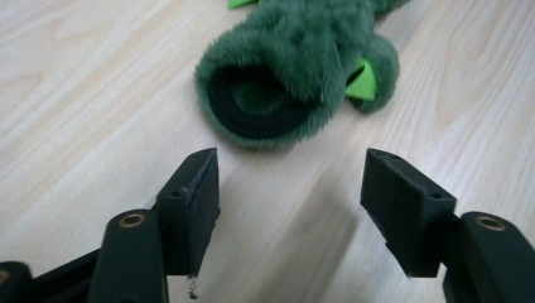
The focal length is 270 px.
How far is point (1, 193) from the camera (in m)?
0.11
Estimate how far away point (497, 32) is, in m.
0.16
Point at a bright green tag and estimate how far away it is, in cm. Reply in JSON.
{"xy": [361, 90], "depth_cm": 12.0}
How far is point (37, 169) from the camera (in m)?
0.11
